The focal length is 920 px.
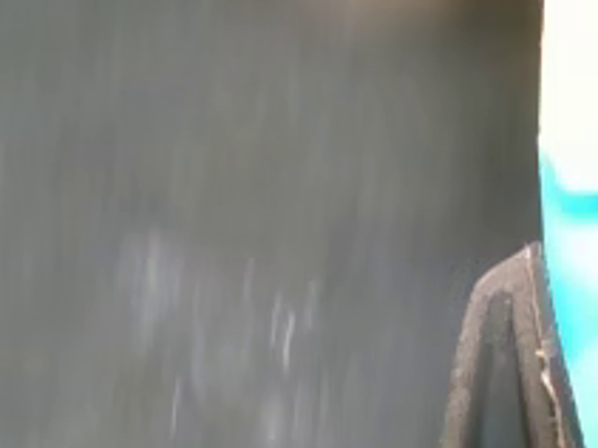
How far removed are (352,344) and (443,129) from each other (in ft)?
0.211

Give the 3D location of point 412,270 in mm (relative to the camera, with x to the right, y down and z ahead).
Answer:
(32, 13, 254)

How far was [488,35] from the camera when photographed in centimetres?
25.2

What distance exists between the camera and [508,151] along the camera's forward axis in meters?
0.253

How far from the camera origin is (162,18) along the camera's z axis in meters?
0.252

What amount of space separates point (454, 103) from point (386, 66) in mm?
21

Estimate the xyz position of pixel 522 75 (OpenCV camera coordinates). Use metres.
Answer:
(0.062, -0.042, 0.253)

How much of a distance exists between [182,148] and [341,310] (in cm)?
5.9

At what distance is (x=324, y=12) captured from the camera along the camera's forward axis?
0.826 ft

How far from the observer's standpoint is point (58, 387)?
10.07 inches

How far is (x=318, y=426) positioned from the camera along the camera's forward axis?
10.09 inches

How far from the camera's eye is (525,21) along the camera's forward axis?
0.826 feet

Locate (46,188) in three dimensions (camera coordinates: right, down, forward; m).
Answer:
(-0.061, -0.008, 0.254)

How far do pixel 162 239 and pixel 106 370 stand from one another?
3.7 cm

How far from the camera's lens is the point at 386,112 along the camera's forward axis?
253mm

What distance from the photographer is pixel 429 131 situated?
9.96 inches

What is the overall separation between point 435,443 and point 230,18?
127 mm
